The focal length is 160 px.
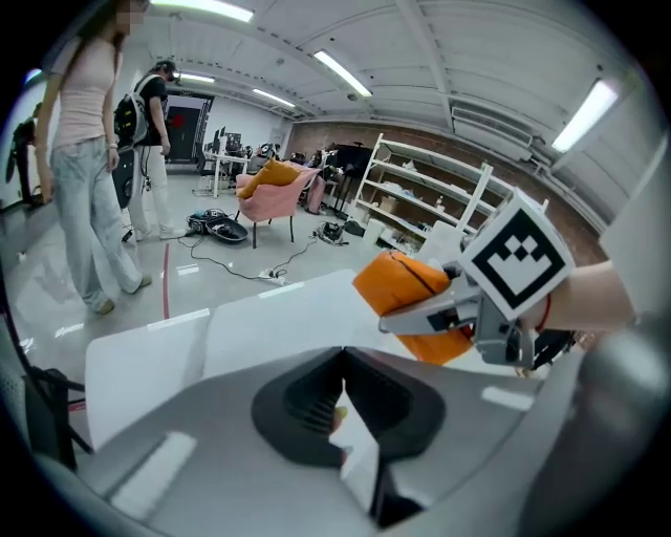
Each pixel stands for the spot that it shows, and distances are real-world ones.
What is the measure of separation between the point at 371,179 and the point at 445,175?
157.1cm

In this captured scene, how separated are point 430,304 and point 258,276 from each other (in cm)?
119.4

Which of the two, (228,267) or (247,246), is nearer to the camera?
(228,267)

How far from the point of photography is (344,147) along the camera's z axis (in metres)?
3.201

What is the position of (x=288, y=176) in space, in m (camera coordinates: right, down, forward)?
(-0.472, -0.836, 1.283)

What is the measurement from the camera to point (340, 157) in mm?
3350

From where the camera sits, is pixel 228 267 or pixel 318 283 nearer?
pixel 318 283

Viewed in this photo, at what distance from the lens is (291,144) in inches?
192.25

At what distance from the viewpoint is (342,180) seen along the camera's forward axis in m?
3.719

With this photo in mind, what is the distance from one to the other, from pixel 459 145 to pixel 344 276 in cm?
353.0

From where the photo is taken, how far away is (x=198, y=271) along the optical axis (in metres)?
0.932

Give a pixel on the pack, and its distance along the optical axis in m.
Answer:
(404, 290), 0.168 m

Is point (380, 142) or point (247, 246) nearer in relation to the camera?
point (247, 246)

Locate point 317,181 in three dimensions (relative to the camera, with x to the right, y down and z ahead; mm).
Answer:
(-474, -1738, 2923)

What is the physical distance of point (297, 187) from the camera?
1431 mm

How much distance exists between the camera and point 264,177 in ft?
3.732

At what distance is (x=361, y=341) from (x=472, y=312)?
1.301 feet

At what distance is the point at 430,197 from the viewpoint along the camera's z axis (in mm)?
2640
